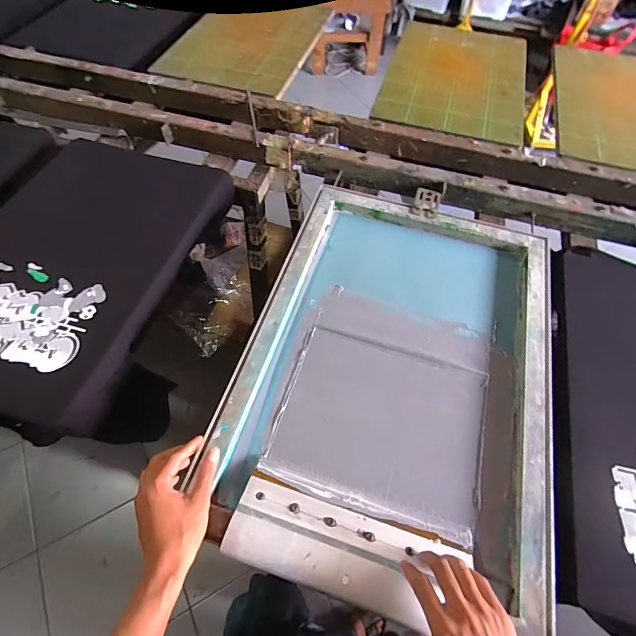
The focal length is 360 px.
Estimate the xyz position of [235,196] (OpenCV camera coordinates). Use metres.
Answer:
(-0.210, -0.308, 0.921)

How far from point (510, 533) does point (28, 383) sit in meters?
0.758

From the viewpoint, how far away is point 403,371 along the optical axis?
60.3 cm

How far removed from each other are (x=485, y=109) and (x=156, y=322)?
50.55 inches

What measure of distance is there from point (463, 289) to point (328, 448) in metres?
0.396

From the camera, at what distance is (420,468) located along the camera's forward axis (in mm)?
528

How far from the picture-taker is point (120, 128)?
0.957 meters

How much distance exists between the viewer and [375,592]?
408 millimetres

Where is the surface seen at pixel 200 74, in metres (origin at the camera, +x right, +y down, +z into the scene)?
(-0.354, -0.734, 1.095)

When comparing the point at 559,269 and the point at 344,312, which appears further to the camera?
the point at 559,269

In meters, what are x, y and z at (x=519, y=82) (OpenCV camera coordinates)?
(0.638, -0.746, 1.150)

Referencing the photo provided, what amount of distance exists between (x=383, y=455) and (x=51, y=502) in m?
1.366

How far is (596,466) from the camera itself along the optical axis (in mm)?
539

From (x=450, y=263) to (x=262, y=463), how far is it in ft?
1.679

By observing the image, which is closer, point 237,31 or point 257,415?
point 257,415

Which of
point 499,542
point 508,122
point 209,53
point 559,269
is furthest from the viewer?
point 209,53

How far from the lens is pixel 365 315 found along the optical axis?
0.658 metres

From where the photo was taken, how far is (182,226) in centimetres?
81.4

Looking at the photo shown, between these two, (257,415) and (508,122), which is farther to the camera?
(508,122)

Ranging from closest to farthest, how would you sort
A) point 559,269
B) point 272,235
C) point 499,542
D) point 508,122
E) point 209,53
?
point 499,542
point 559,269
point 508,122
point 209,53
point 272,235

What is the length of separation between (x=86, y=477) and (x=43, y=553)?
0.278m

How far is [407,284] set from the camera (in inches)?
28.52

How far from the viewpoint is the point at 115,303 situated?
664 mm
